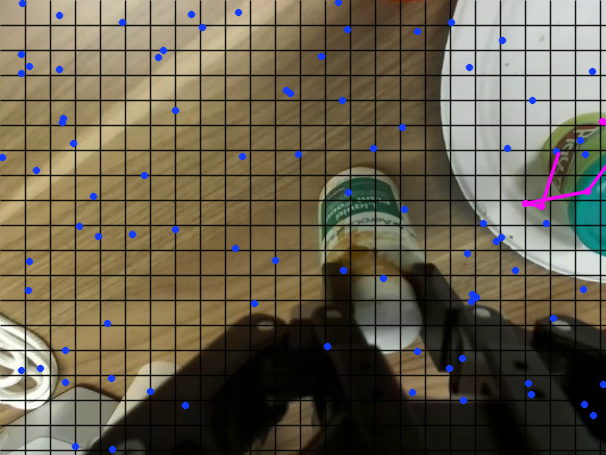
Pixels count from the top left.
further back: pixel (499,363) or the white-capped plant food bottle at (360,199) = white-capped plant food bottle at (360,199)
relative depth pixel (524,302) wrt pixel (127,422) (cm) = 18.8
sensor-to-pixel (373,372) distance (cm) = 9.5
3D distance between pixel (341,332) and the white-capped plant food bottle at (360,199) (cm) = 9.0
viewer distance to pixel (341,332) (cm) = 11.7
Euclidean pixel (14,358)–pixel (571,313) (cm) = 36.2
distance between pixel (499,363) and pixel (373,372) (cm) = 2.7
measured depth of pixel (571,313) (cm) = 27.6
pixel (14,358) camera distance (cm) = 31.7
